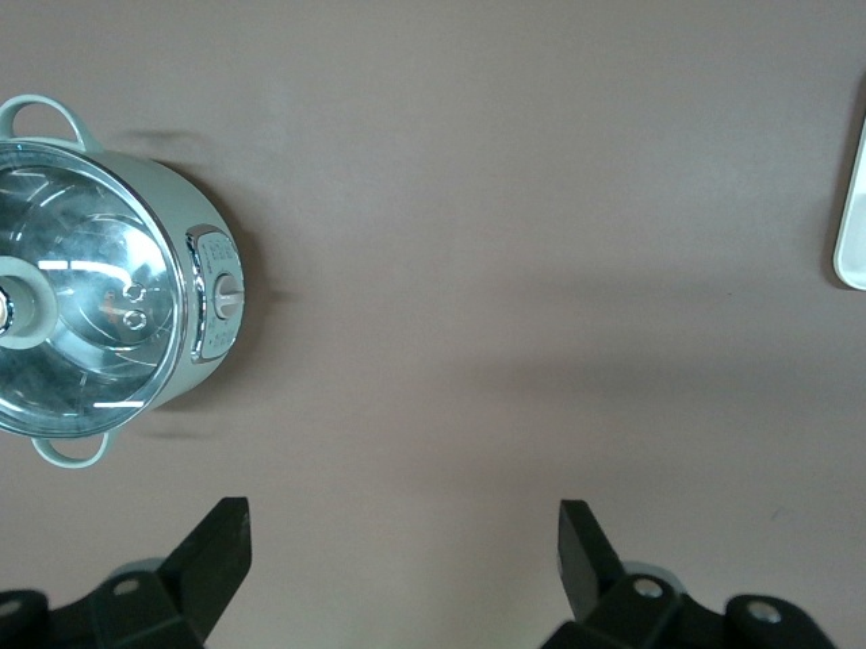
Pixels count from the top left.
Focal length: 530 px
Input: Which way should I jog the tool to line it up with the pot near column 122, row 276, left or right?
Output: left
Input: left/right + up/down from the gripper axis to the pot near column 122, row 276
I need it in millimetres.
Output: left by 281, up by 84
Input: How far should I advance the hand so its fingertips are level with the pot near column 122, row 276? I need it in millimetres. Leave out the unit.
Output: 325
